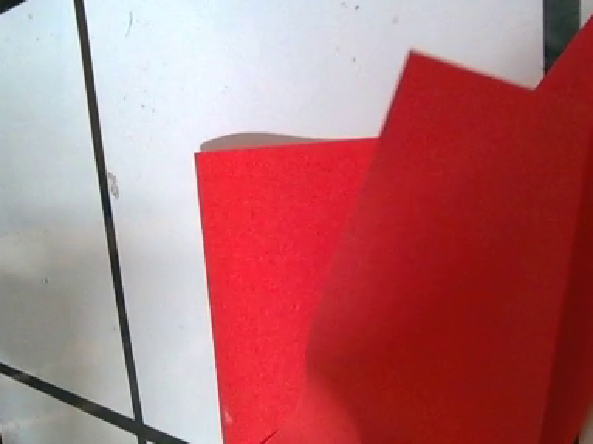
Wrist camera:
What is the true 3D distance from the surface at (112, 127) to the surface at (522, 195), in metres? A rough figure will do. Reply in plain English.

In the real scene, the surface at (112, 127) and the surface at (522, 195) are separated by 0.09 metres, point to point.

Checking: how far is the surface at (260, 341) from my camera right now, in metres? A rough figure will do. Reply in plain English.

The surface at (260, 341) lies at roughly 0.10 metres from the camera.

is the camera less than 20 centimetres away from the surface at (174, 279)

Yes.

